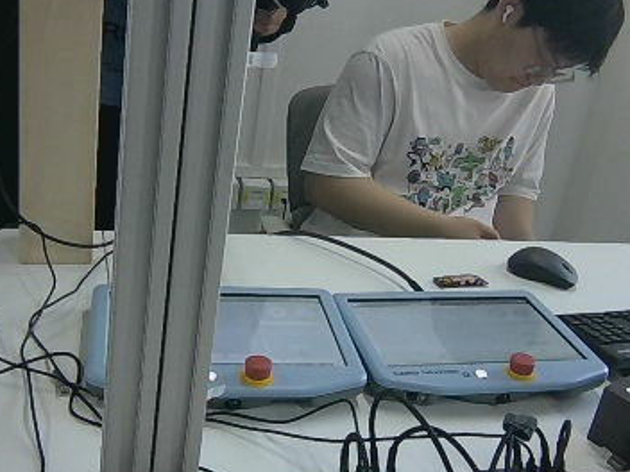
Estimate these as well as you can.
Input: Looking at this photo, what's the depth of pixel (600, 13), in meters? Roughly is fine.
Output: About 1.45 meters.
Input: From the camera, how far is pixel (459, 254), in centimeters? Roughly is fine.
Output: About 135 centimeters.
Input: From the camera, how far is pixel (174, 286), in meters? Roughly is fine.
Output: About 0.48 meters.
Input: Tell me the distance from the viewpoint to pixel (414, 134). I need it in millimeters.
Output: About 1607 millimeters.
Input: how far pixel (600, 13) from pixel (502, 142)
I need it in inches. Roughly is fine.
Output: About 13 inches.
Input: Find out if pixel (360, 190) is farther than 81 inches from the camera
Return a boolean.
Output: False
